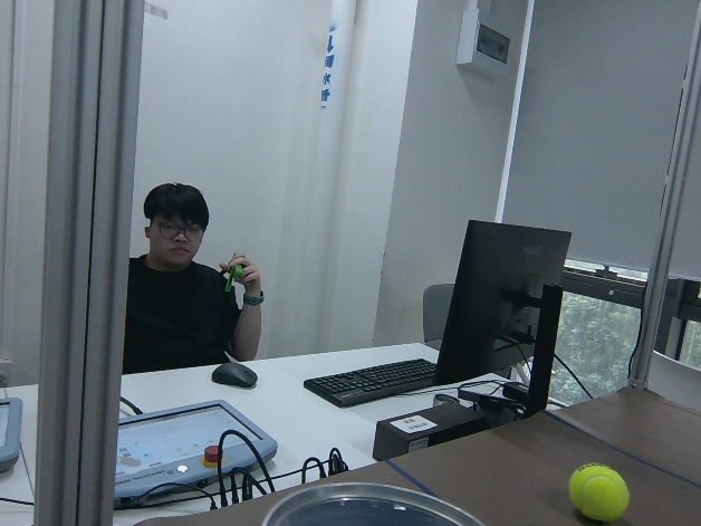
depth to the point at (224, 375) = 3.9 feet.
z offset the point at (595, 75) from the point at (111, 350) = 6.8 feet.
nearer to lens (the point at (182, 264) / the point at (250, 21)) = The point at (182, 264).
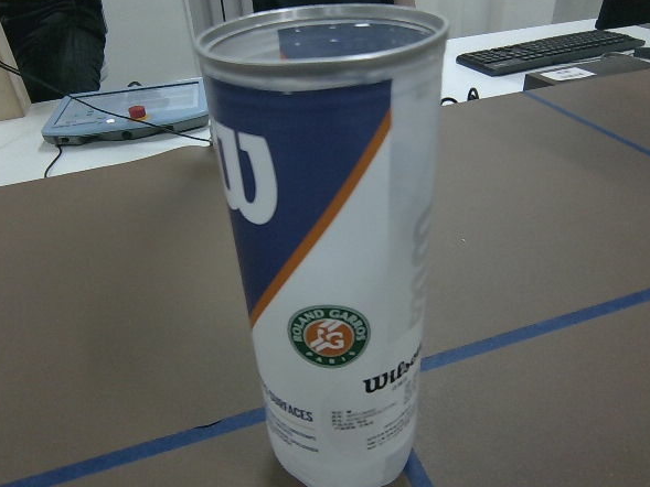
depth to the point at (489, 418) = 0.9 feet.
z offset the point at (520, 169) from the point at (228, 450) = 0.8 feet.
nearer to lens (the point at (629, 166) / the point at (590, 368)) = The point at (590, 368).
